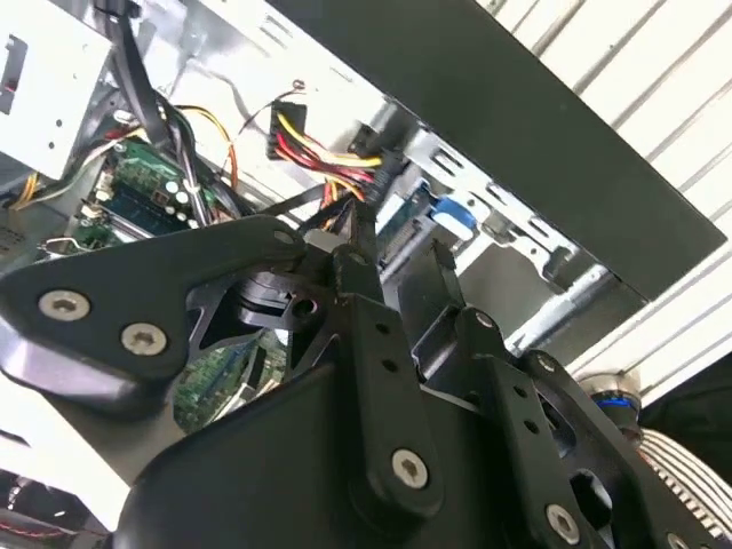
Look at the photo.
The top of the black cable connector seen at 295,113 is 5.5 inches above the table.
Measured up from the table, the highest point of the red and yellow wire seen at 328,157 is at 6.9 inches.
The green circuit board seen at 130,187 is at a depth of 13.0 inches.
